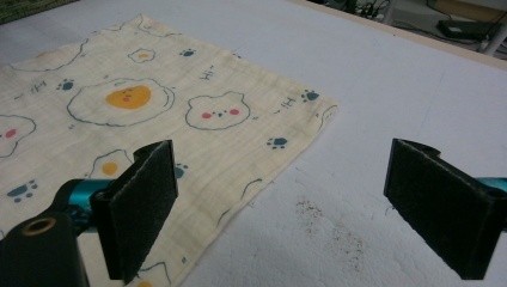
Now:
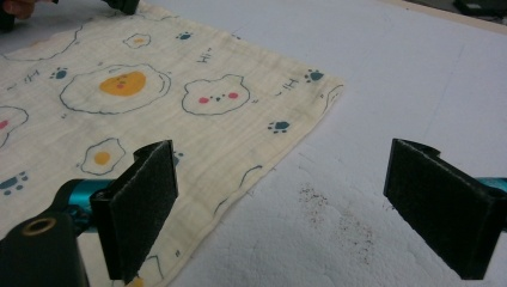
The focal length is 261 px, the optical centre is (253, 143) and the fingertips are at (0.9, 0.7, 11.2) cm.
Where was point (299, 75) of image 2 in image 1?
[297, 95]
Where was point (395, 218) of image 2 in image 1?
[382, 229]
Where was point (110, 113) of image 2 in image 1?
[117, 125]
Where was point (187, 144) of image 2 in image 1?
[191, 156]
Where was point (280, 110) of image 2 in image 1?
[278, 127]
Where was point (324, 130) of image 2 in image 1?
[319, 147]
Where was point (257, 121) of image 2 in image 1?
[257, 137]
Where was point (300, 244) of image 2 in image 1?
[297, 252]
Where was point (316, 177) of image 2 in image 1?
[311, 190]
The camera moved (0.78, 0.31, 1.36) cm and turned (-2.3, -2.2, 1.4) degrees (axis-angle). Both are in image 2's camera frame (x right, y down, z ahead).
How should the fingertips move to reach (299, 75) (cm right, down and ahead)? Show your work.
Same point in image 1: (297, 95)
Lens distortion: small
With the camera's turn undone = (297, 95) rotated by (2.3, 2.2, -1.4) degrees = (306, 82)
Shift in x = 306 - 299 = 7 px, too small to triangulate
Depth by eye ≈ 23.3 cm
Right of the camera = (x - centre x) · depth / focal length = (299 - 253) · 23.3 / 261 = 4.1 cm
Down from the camera = (y - centre y) · depth / focal length = (75 - 143) · 23.3 / 261 = -6.1 cm
From the fingertips = (right, down, depth) - fingertips = (4.1, -6.1, 23.3) - (0.9, 0.7, 11.2) = (3.2, -6.8, 12.1) cm
Is that point where the fingertips would close? no
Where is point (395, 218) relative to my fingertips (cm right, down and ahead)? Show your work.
Same point in image 1: (382, 229)
Lens distortion: small
With the camera's turn undone = (382, 229) rotated by (2.3, 2.2, -1.4) degrees = (395, 216)
Shift in y = 216 - 218 = -2 px, too small to triangulate
Depth by eye ≈ 14.8 cm
Right of the camera = (x - centre x) · depth / focal length = (395 - 253) · 14.8 / 261 = 8.1 cm
Down from the camera = (y - centre y) · depth / focal length = (218 - 143) · 14.8 / 261 = 4.3 cm
From the fingertips = (right, down, depth) - fingertips = (8.1, 4.3, 14.8) - (0.9, 0.7, 11.2) = (7.2, 3.6, 3.6) cm
Is that point where the fingertips would close? no
